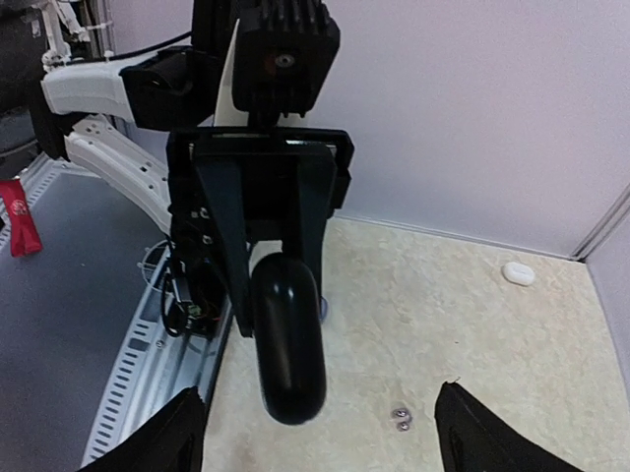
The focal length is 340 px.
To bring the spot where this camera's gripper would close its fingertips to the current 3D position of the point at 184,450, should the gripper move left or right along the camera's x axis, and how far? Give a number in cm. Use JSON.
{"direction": "left", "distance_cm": 3.9}

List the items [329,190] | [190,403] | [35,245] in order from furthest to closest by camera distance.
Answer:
[35,245] > [329,190] > [190,403]

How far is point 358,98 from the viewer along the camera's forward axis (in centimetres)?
47.2

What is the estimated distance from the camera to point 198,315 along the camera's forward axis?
0.40m

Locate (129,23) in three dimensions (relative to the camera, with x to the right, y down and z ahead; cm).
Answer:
(-29.2, -33.0, 39.6)

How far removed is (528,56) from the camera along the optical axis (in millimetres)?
372

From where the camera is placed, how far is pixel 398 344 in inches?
16.99

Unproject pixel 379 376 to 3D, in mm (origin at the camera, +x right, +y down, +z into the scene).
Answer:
(81, 181, 399)

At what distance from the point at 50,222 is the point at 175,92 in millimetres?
470

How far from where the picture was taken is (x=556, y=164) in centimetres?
49.3

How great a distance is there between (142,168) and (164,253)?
165 mm

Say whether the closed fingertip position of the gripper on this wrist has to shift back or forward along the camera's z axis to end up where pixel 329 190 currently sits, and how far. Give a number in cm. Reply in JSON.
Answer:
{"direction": "forward", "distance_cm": 6.5}

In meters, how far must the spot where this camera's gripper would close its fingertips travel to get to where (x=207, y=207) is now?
0.10

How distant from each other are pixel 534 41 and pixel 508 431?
0.51 m

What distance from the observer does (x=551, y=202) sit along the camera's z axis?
55.4 centimetres

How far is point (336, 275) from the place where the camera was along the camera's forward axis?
1.625ft

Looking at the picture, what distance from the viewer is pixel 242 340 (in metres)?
0.41

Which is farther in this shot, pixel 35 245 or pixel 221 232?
pixel 35 245

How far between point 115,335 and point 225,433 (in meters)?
0.20

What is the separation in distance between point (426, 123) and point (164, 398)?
1.742ft

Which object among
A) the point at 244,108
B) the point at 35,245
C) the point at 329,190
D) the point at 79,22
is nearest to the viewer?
the point at 244,108

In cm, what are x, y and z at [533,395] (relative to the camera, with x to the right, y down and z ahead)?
(32.2, 24.0, 38.7)

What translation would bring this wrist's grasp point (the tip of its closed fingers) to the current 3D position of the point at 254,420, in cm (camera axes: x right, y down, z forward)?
(-7.3, 16.2, 25.0)

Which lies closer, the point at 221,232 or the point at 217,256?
the point at 221,232

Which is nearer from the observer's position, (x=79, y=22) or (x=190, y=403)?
(x=190, y=403)

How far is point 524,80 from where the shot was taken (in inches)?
15.75

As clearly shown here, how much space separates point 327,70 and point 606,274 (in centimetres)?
77.3
